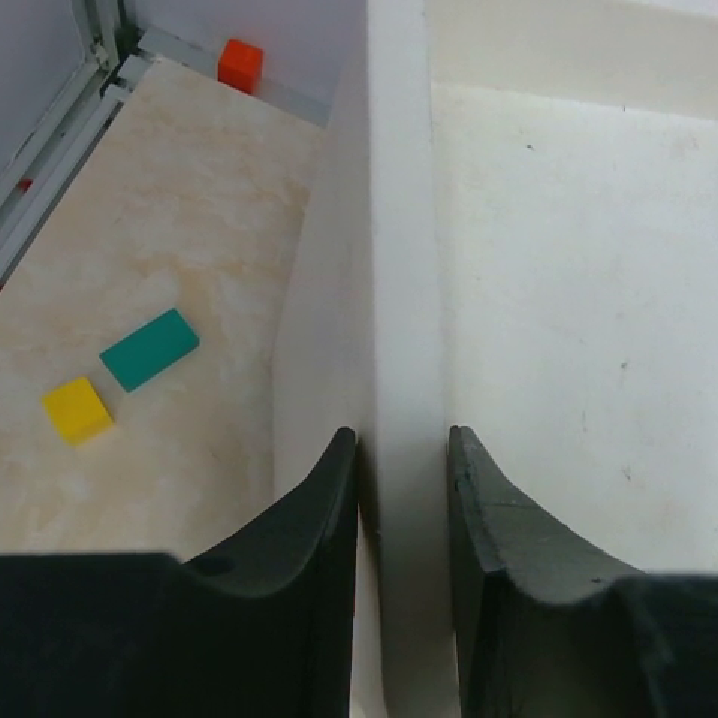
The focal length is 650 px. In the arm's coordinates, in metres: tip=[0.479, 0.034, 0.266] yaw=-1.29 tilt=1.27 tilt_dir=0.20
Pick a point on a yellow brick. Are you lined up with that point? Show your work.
Yellow brick: at (74, 404)
Spot straight below the gripper: (408, 443)
Gap right in the picture ≈ -0.120 m
Gap up in the picture ≈ 0.067 m
Picture right, in the arm's axes = (cos(yaw), sin(yaw)) = (cos(-1.29), sin(-1.29)) = (0.277, -0.961)
Picture up, in the arm's axes = (-sin(yaw), cos(yaw)) = (0.961, 0.277)
Move = gap right * picture right + gap up * picture up = -0.120 * (0.277, -0.961) + 0.067 * (0.961, 0.277) = (0.031, 0.134) m
Target = tip + move = (0.479, 0.034) + (0.031, 0.134) = (0.510, 0.168) m
Distance to move = sqrt(0.031^2 + 0.134^2) = 0.138 m
Lined up (within 0.02 m)? 0.138 >= 0.02, so no
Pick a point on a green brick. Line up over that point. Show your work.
Green brick: at (162, 343)
Spot straight below the gripper: (408, 443)
Gap right in the picture ≈ -0.083 m
Gap up in the picture ≈ 0.111 m
Picture right, in the arm's axes = (cos(yaw), sin(yaw)) = (cos(-1.29), sin(-1.29)) = (0.277, -0.961)
Picture up, in the arm's axes = (-sin(yaw), cos(yaw)) = (0.961, 0.277)
Move = gap right * picture right + gap up * picture up = -0.083 * (0.277, -0.961) + 0.111 * (0.961, 0.277) = (0.084, 0.111) m
Target = tip + move = (0.479, 0.034) + (0.084, 0.111) = (0.563, 0.145) m
Distance to move = sqrt(0.084^2 + 0.111^2) = 0.139 m
Lined up to begin with (within 0.02 m)? 0.139 >= 0.02, so no
